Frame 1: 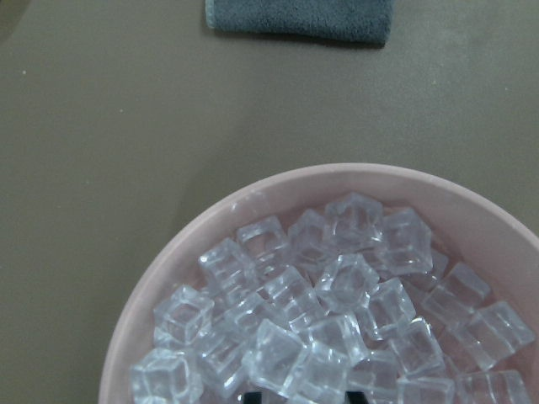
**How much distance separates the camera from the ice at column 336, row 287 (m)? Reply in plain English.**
Looks like 0.196 metres.

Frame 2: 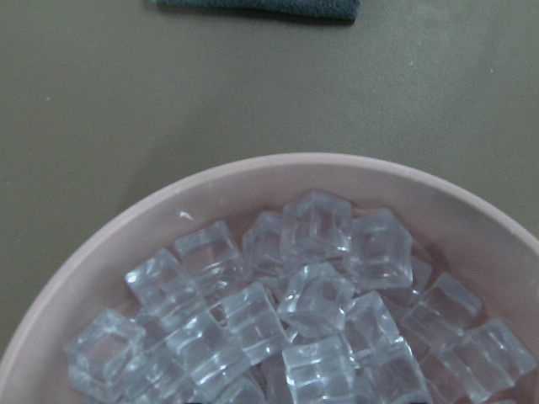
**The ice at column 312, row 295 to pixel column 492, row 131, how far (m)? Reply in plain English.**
Just about 0.149 metres.

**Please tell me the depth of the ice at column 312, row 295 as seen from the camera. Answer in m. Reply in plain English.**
I'd say 0.161 metres.

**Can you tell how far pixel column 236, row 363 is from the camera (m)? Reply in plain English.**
It's 0.158 metres away.

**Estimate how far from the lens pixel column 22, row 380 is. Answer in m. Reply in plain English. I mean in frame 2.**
Approximately 0.121 metres.

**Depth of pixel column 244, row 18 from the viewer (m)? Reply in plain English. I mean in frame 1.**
I'd say 0.255 metres.

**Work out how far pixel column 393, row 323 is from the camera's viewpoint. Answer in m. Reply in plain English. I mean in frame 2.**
Pixel column 393, row 323 sits about 0.164 metres away.

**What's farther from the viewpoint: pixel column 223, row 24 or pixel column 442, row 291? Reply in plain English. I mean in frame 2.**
Pixel column 223, row 24 is the farther one.

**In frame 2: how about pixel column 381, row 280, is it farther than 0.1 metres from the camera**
Yes

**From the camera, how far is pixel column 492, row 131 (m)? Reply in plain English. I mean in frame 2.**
Roughly 0.223 metres from the viewpoint.

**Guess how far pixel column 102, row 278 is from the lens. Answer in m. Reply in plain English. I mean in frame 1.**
Its depth is about 0.256 metres.

